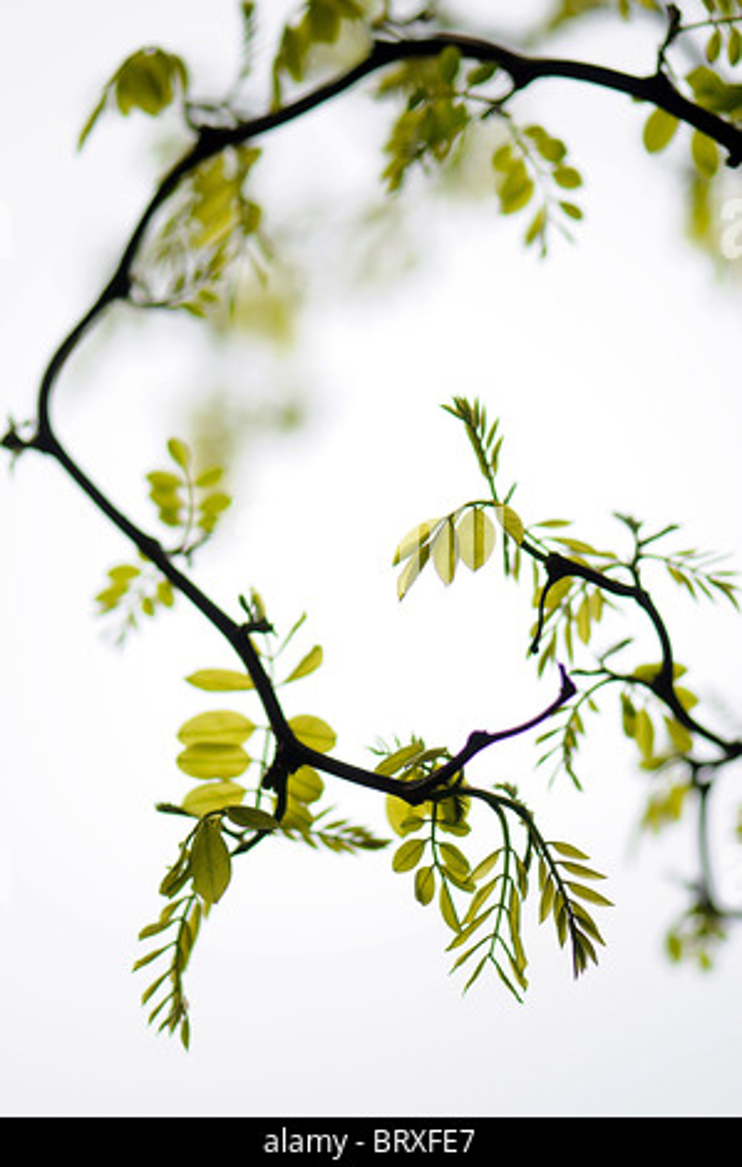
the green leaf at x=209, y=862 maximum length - 3 cm
